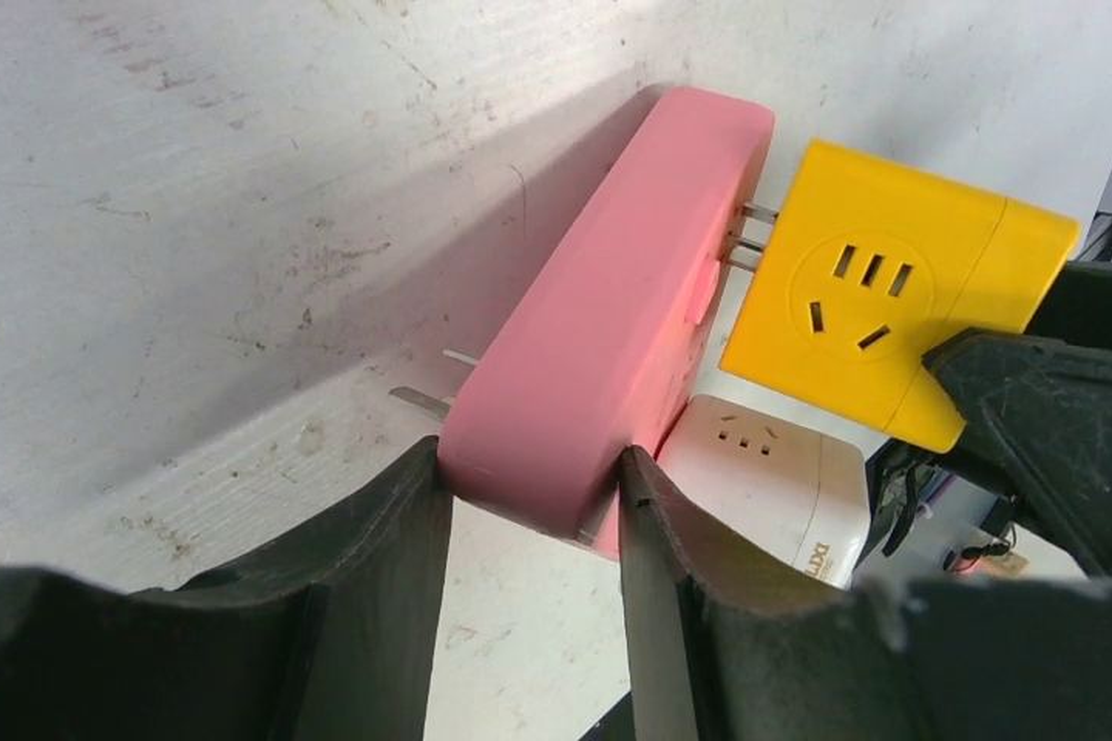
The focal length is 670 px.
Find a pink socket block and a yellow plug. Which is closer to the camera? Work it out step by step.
Pink socket block: pixel (576, 389), depth ≈ 12.8 cm
Yellow plug: pixel (908, 258), depth ≈ 14.9 cm
Depths: 12.8 < 14.9
Closer to the camera: pink socket block
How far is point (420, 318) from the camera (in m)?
0.176
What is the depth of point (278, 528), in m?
0.175
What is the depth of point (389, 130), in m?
0.150
